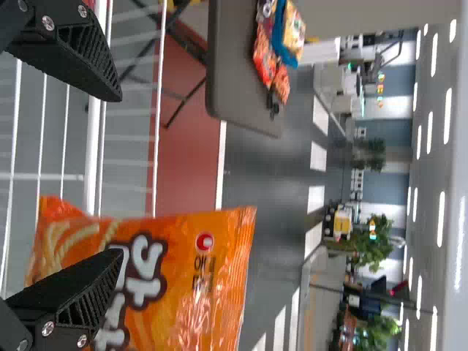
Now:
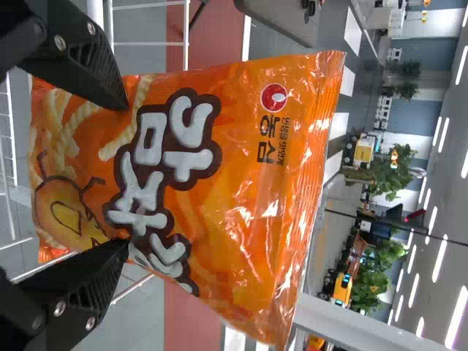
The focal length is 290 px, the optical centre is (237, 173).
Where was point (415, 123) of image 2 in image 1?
[388, 194]
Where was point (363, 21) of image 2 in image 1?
[329, 106]
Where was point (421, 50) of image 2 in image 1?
[382, 130]
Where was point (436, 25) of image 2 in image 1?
[391, 109]
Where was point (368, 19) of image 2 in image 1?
[332, 105]
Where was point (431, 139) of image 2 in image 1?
[404, 208]
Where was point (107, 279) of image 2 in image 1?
on the gripper
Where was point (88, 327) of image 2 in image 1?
out of view
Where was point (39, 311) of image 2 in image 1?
on the gripper
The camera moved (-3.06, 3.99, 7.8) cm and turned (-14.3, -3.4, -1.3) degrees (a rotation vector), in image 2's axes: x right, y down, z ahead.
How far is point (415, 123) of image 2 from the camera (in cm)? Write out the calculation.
Same point in image 1: (388, 194)
Lens distortion: small
Without the rotation = (388, 194) rotated by (14.3, 3.4, 1.3) degrees = (413, 124)
Disparity in x = 413 − 415 = -2 px, too small to triangulate
Depth ≈ 671.3 cm
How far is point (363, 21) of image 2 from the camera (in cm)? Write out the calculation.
Same point in image 1: (329, 106)
Lens distortion: small
Without the rotation = (329, 106) rotated by (14.3, 3.4, 1.3) degrees = (361, 23)
Disparity in x = 361 − 363 = -2 px, too small to triangulate
Depth ≈ 550.2 cm
